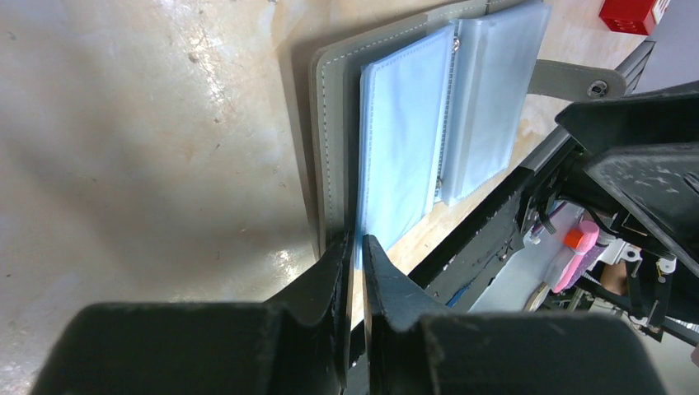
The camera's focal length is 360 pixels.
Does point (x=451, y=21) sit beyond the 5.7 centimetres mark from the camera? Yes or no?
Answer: yes
